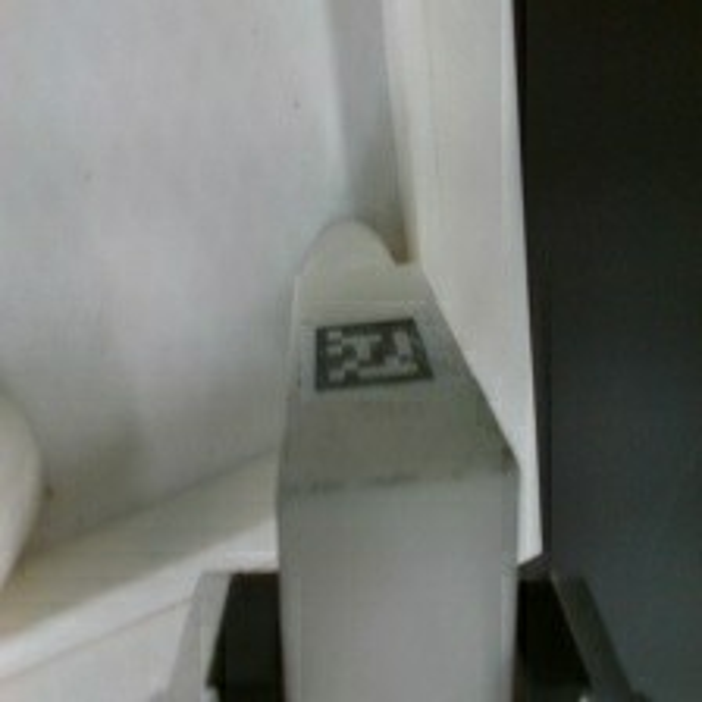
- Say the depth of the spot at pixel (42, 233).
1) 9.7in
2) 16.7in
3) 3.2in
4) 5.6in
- 4
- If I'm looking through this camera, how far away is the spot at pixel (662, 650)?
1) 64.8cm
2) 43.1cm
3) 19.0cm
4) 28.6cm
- 3
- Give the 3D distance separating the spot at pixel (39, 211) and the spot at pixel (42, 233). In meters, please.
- 0.004m
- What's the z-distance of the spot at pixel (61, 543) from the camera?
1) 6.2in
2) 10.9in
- 1
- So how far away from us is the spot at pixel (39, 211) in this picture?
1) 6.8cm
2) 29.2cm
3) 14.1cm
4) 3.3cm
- 3
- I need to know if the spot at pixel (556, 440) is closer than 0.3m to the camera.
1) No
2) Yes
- 2
